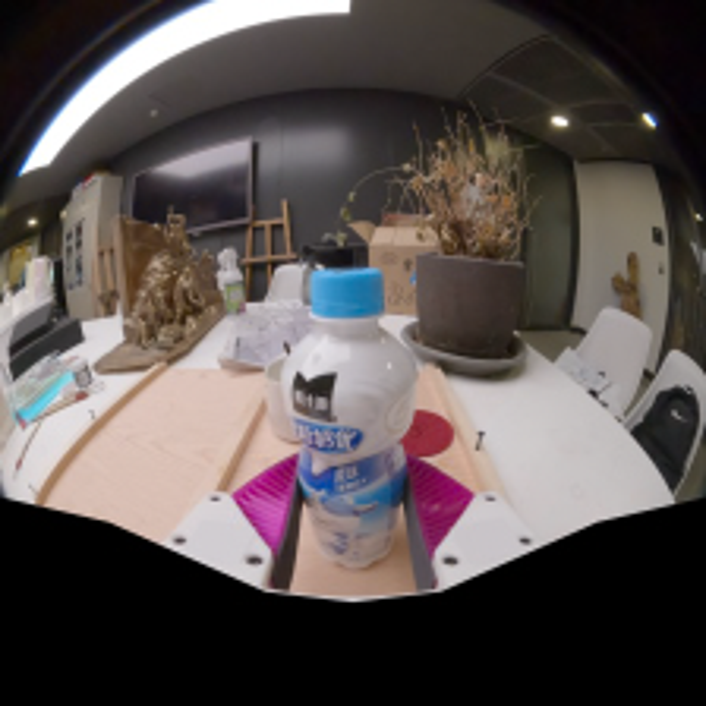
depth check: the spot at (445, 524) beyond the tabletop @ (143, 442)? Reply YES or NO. NO.
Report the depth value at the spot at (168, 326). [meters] The distance between the lens and the spot at (168, 326) is 0.528 m.
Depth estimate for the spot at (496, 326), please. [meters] The camera sees the spot at (496, 326) at a depth of 0.438 m.
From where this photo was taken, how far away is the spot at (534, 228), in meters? The spot at (534, 228) lies at roughly 2.603 m from the camera.
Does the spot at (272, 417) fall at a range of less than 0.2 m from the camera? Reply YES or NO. NO.
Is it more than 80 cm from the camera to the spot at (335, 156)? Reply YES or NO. YES.
